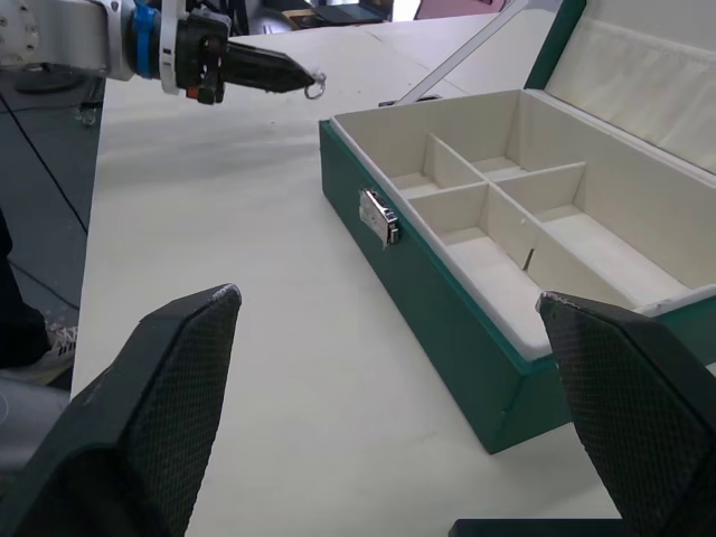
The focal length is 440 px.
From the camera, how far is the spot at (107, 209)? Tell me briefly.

Along the camera's viewing axis, the spot at (107, 209) is 0.317m out.

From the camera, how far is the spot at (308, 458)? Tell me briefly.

Along the camera's viewing axis, the spot at (308, 458) is 0.180m out.

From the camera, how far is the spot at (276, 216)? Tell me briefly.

Along the camera's viewing axis, the spot at (276, 216) is 0.311m out.

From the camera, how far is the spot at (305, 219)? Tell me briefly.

Along the camera's viewing axis, the spot at (305, 219) is 0.308m out.

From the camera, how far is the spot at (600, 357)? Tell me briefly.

Along the camera's viewing axis, the spot at (600, 357) is 0.078m out.

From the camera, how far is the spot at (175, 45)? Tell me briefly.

Along the camera's viewing axis, the spot at (175, 45) is 0.318m out.

